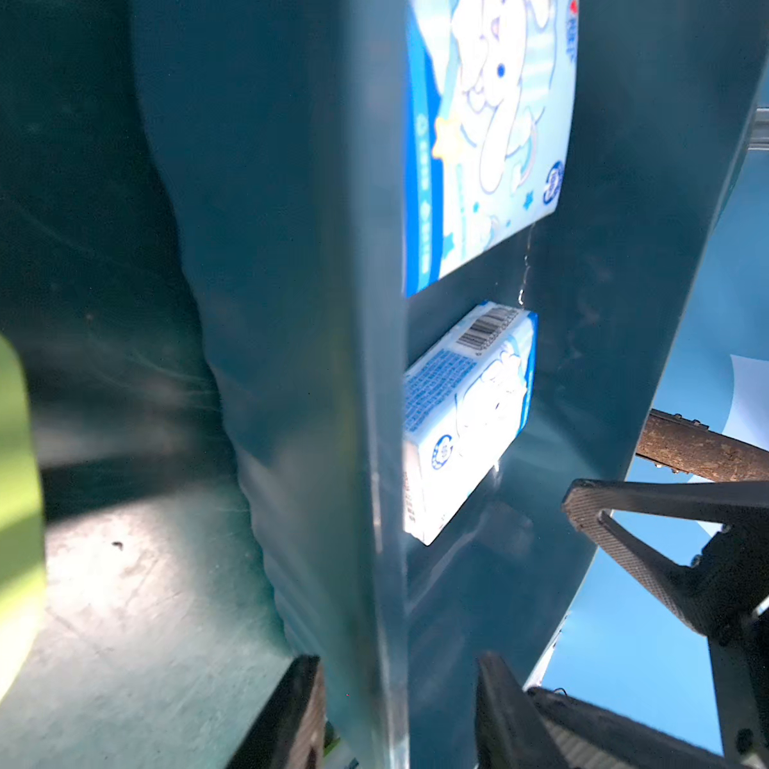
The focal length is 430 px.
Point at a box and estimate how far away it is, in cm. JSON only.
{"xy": [468, 382], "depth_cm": 13.4}
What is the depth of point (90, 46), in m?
0.067
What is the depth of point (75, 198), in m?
0.072
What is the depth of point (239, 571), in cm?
13.0
